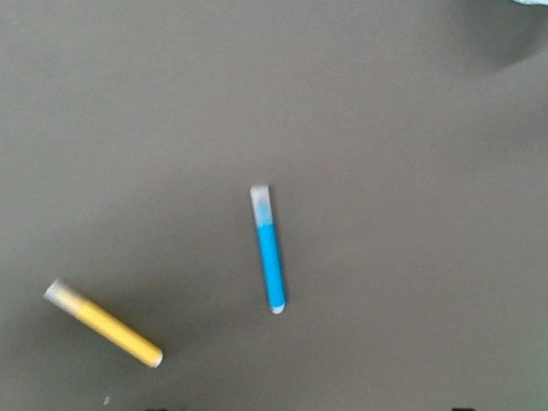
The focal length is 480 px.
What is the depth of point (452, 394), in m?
0.578
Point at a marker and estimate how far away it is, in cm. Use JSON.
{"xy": [60, 294], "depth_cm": 46.0}
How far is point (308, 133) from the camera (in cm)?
40.7
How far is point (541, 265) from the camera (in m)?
0.495
